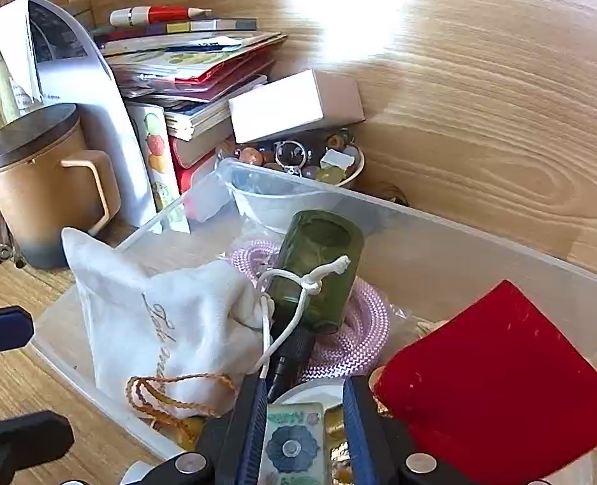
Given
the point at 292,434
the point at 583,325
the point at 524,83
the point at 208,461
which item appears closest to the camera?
the point at 208,461

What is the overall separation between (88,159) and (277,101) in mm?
131

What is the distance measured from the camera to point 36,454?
0.085 m

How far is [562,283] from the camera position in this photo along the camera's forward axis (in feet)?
0.543

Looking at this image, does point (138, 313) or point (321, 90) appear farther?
point (321, 90)

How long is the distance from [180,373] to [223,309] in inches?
1.37

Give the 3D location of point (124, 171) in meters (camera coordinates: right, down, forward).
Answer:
(-0.133, -0.058, 0.282)

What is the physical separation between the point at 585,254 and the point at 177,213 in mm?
303

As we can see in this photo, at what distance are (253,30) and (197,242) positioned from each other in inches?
7.58

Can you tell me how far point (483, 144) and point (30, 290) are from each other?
0.370 m

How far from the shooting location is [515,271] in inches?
7.02

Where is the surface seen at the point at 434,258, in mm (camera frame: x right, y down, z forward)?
(73, 7, 202)

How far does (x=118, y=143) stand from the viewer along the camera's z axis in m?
0.265

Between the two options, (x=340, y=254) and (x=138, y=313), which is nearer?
(x=138, y=313)

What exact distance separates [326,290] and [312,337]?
0.075ft

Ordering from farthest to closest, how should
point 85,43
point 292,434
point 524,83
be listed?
point 524,83 > point 85,43 > point 292,434

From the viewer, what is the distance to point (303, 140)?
0.273 m

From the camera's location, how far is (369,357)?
18.1 centimetres

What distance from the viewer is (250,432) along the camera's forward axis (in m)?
0.086

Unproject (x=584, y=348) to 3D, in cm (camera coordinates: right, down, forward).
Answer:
(16.3, 5.4, 17.6)

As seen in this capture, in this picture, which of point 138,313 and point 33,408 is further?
point 33,408

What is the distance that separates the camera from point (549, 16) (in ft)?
0.615

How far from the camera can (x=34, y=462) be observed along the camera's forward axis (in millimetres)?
85
